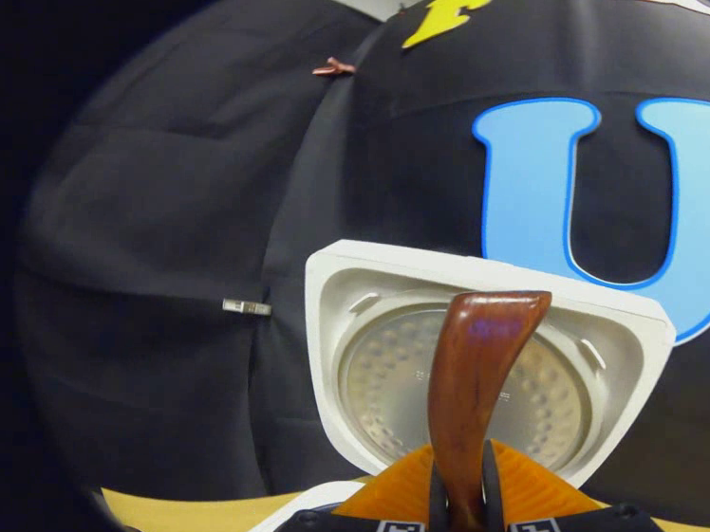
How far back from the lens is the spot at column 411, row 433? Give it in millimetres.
171 mm.
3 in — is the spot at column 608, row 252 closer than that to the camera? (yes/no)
No.
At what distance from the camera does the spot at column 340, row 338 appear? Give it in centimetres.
18.6 cm.
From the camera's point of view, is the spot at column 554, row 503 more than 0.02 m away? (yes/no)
Yes.
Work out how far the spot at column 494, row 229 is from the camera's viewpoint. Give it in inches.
11.7 in.
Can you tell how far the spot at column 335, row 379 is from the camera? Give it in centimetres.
19.3 cm.
